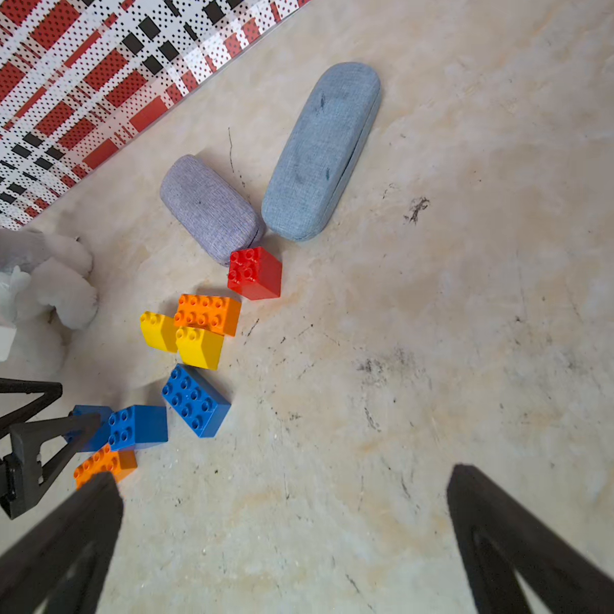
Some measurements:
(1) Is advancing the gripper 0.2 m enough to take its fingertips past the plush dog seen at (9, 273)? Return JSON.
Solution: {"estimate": false}
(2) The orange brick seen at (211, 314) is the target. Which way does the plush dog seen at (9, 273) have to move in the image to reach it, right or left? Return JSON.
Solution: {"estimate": "right"}
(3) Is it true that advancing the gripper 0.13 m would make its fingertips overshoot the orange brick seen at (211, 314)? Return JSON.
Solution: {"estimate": false}
